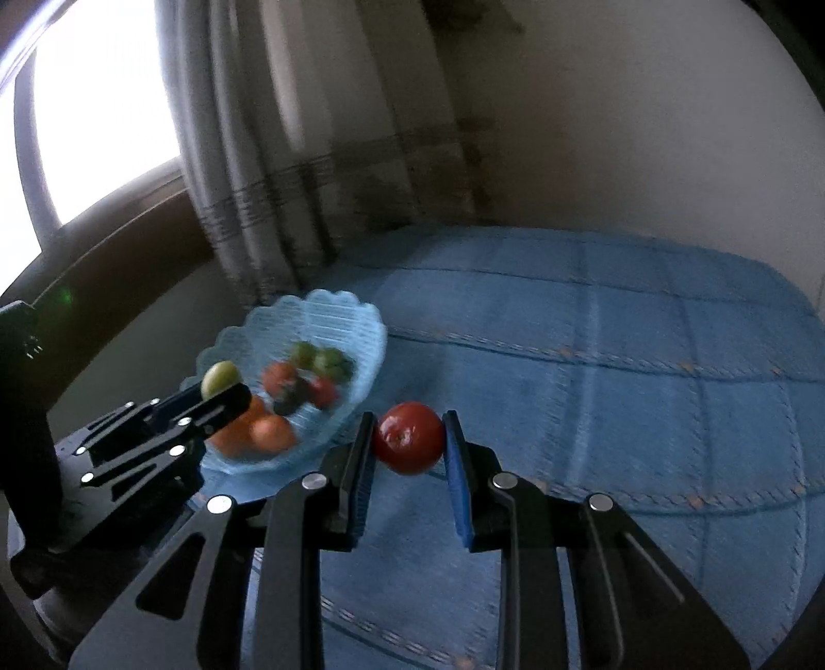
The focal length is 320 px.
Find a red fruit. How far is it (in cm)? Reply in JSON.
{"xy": [411, 436], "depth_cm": 10.8}
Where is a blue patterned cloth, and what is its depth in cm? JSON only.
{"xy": [660, 375], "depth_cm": 21.6}
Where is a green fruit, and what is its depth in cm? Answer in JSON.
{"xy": [221, 375], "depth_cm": 16.7}
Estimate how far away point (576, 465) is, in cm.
19.0
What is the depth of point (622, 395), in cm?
21.8
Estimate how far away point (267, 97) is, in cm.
30.0
